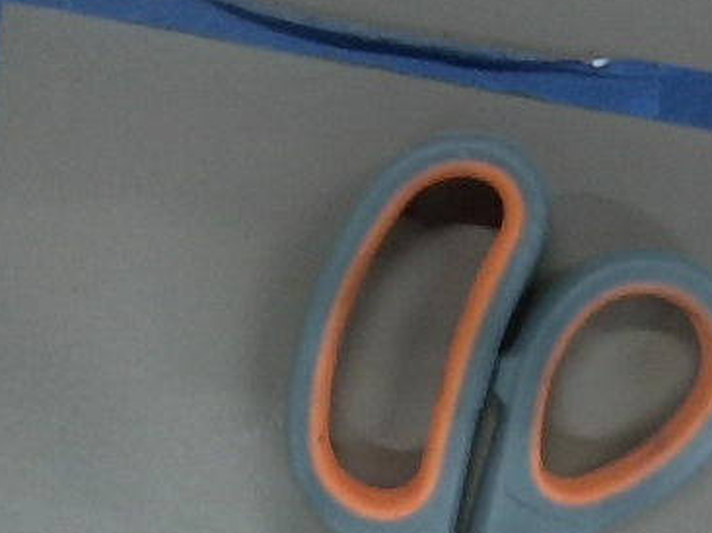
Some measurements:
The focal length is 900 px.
Compute the depth of pixel 637,436 in camera coordinates.
6.4 inches

How far back from the lens is pixel 199,310?
6.4 inches

Report the depth value at pixel 600,411.
6.4 inches

Depth of pixel 113,269 from the viewer?
6.4 inches

I want to know how far pixel 220,22 is from the camera.
6.2 inches

At what distance from the camera does pixel 298,59 appear?
6.3 inches

In this picture, how far from the camera is pixel 318,506?
6.2 inches

